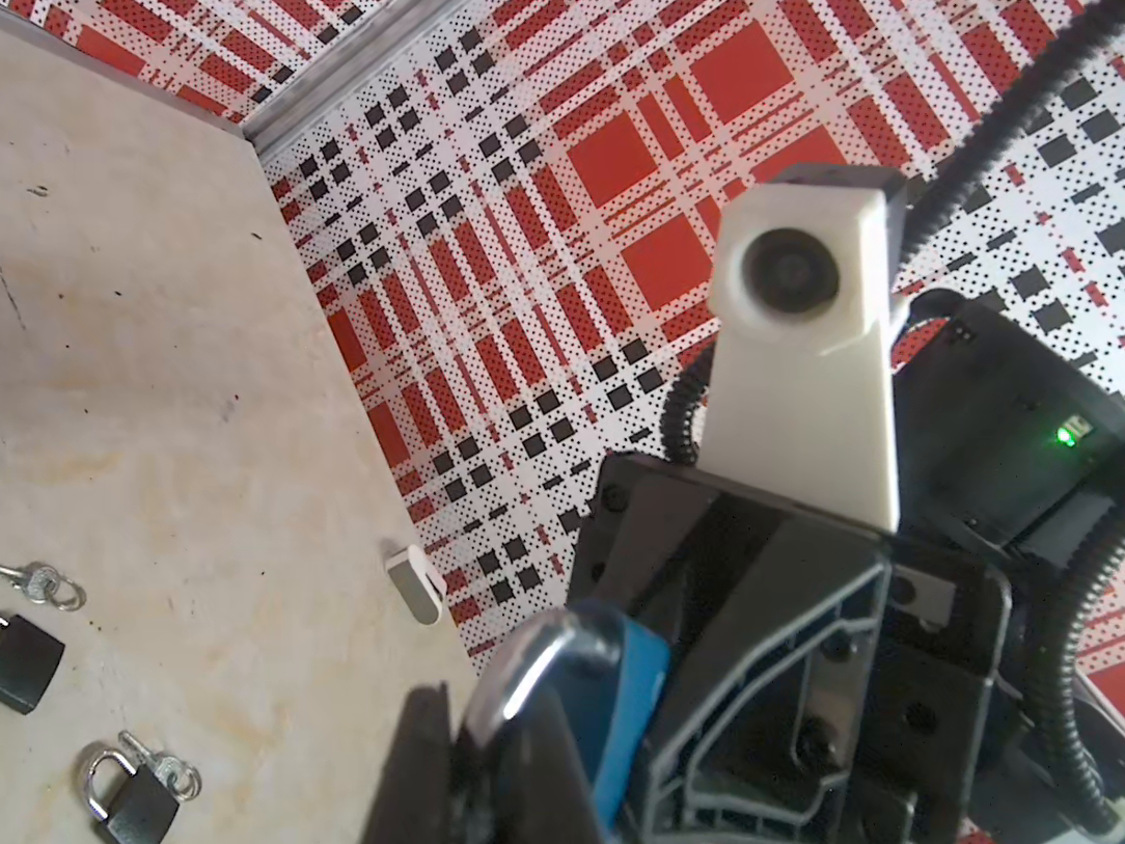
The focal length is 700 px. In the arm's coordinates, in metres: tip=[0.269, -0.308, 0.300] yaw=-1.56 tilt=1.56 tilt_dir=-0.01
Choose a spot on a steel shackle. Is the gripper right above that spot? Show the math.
Steel shackle: pixel (530, 663)
Where the gripper would land: (474, 737)
Error right in the image ≈ -0.007 m (as if seen from straight overhead; perspective puts the point's pixel right of the landing spot)
Error up in the image ≈ 0.000 m
Image right, in the arm's axes = (cos(yaw), sin(yaw)) = (cos(-1.56), sin(-1.56)) = (0.011, -1.000)
Image up, in the arm's axes = (-sin(yaw), cos(yaw)) = (1.000, 0.011)
Move = error right · image right + error up · image up = -0.007 · (0.011, -1.000) + 0.000 · (1.000, 0.011) = (0.000, 0.007) m
New position = tip + move = (0.269, -0.308) + (0.000, 0.007) = (0.269, -0.301) m
Length of the move = √(0.000² + 0.007²) = 0.007 m
Lined up (within 0.02 m)? 0.007 < 0.02, so yes
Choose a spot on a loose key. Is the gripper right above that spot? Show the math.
Loose key: pixel (30, 578)
Where the gripper would land: (474, 737)
Error right in the image ≈ 0.015 m (as if seen from straight overhead; perspective puts the point's pixel left of the landing spot)
Error up in the image ≈ 0.200 m
Image right, in the arm's axes = (cos(yaw), sin(yaw)) = (cos(-1.56), sin(-1.56)) = (0.011, -1.000)
Image up, in the arm's axes = (-sin(yaw), cos(yaw)) = (1.000, 0.011)
Move = error right · image right + error up · image up = 0.015 · (0.011, -1.000) + 0.200 · (1.000, 0.011) = (0.200, -0.013) m
New position = tip + move = (0.269, -0.308) + (0.200, -0.013) = (0.469, -0.321) m
Length of the move = √(0.200² + (-0.013)²) = 0.200 m
Lined up (within 0.02 m)? 0.200 ≥ 0.02, so no
